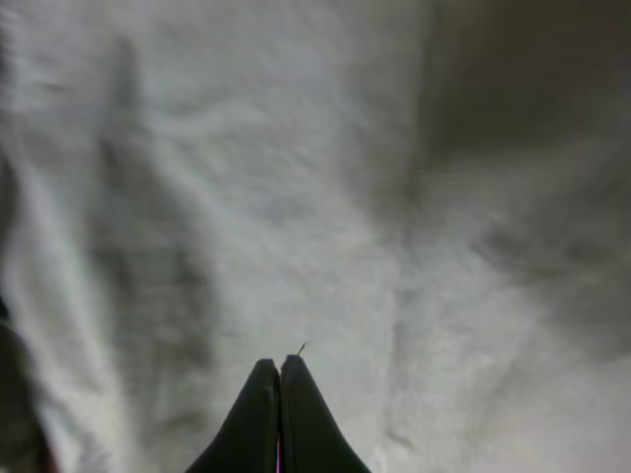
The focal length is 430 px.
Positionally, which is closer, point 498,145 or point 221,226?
point 498,145

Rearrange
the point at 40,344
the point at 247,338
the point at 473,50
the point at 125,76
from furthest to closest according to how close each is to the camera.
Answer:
the point at 40,344 > the point at 247,338 > the point at 125,76 > the point at 473,50

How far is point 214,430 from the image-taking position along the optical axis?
0.600ft

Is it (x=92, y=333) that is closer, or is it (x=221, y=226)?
(x=221, y=226)

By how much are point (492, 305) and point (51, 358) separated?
18.9 cm

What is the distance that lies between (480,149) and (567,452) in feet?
0.36

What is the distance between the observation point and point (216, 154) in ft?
0.45

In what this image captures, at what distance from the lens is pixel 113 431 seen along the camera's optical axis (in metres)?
0.20

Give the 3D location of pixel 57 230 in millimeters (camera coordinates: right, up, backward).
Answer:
(-104, 2, -163)

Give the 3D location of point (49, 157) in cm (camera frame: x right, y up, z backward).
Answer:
(-10.0, 3.0, -15.2)

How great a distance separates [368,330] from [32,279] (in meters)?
0.14

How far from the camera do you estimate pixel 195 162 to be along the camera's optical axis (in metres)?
0.14

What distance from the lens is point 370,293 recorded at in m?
0.14

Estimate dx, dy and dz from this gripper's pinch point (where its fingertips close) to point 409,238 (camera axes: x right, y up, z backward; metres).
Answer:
(0.037, 0.034, -0.041)

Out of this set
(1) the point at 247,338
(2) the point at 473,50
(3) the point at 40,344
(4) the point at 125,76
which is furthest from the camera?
(3) the point at 40,344

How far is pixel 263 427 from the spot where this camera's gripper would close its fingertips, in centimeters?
3.2

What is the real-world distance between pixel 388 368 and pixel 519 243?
0.06 m

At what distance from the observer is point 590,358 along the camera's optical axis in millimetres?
138

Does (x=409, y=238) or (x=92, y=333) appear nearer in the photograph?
(x=409, y=238)

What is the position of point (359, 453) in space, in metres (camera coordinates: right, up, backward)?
(0.017, -0.086, -0.170)

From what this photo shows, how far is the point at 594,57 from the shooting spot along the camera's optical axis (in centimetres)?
11.0

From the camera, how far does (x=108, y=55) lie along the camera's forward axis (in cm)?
13.4

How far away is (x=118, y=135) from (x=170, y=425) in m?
0.13

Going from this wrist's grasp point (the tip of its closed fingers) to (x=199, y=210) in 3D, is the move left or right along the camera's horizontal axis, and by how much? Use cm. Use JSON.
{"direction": "left", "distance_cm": 3.3}

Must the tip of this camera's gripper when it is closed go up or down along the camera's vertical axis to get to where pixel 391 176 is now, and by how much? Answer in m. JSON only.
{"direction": "up", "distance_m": 0.052}

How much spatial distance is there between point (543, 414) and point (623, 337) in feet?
0.12

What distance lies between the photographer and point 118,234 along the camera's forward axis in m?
0.16
